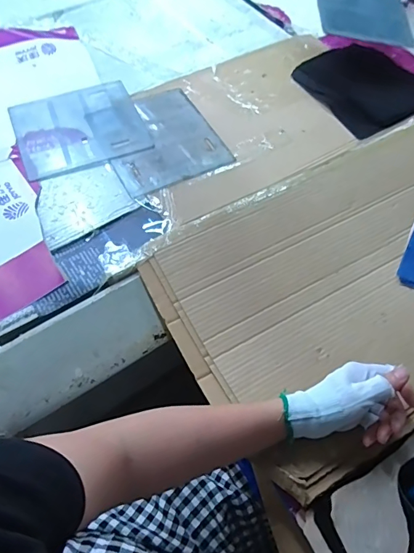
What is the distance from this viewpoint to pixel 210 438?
1.297 feet

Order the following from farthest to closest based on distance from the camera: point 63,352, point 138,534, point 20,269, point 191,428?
point 20,269
point 63,352
point 138,534
point 191,428

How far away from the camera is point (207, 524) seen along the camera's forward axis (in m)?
0.506

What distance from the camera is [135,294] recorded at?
1.886 feet

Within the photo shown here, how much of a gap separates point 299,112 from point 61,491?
74.2cm

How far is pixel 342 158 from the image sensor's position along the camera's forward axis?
26.73 inches

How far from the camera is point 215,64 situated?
0.845 meters

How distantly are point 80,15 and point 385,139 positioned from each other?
2.408ft

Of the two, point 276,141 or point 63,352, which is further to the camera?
point 276,141

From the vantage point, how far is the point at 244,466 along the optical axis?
545mm

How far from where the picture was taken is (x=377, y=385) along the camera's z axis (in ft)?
1.385

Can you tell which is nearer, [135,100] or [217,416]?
[217,416]

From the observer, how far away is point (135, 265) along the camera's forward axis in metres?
0.578

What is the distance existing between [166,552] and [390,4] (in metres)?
0.995

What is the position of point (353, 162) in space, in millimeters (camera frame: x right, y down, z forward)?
(241, -188, 678)

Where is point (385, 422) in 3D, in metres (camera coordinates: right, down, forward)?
(0.192, 0.157, 0.442)

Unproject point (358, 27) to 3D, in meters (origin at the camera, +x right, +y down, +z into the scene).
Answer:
(0.287, -0.470, 0.776)

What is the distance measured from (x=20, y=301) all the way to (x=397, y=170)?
0.621 metres

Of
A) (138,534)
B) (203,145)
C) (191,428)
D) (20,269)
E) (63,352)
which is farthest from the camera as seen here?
(203,145)

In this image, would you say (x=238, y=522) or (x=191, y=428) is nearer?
(x=191, y=428)

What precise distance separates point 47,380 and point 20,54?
0.674 meters

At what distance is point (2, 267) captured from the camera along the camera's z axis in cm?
59.5

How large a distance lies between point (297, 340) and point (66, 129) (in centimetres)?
53.9
